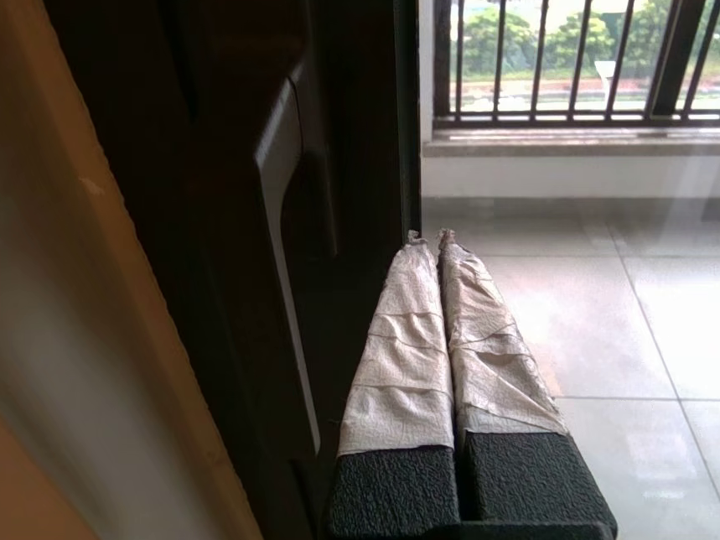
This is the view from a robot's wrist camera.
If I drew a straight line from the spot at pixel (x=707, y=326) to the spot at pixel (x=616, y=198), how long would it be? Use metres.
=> 0.617 m
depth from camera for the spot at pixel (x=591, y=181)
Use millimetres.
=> 1890 mm
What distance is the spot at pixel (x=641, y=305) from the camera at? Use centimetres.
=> 154.2 cm
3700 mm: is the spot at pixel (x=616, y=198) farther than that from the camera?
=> no
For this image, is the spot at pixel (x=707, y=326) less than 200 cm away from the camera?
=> yes
